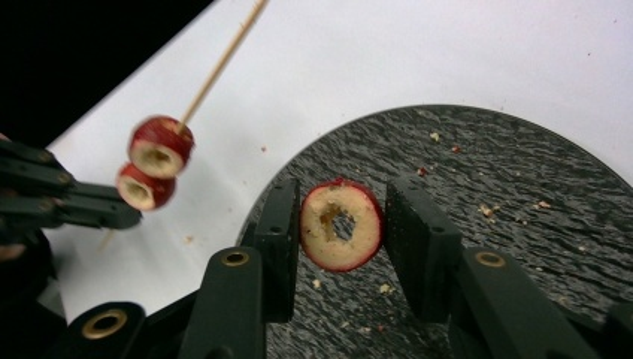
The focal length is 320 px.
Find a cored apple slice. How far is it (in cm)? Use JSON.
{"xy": [339, 198], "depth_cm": 10.2}
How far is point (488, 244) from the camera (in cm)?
16.2
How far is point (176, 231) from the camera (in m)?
0.259
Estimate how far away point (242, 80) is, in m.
0.321
